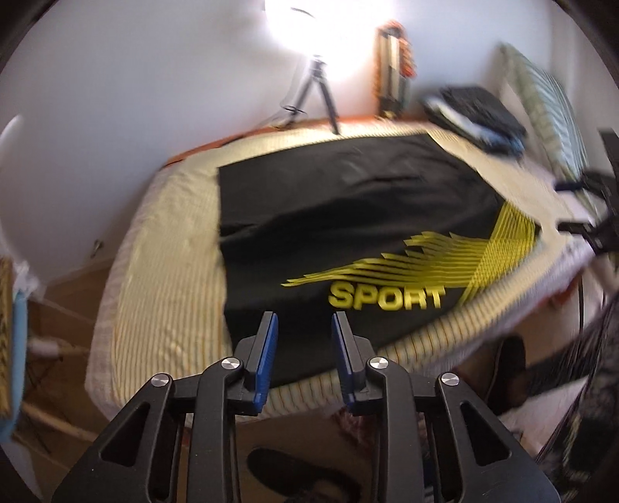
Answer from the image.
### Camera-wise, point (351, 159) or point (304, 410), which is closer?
point (304, 410)

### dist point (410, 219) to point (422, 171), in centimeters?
14.3cm

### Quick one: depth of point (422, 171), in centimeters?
36.6cm

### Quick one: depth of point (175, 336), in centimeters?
22.5cm

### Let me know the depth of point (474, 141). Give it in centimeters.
45.5cm

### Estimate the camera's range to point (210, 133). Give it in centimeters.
57.6cm

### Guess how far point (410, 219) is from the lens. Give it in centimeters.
29.1cm

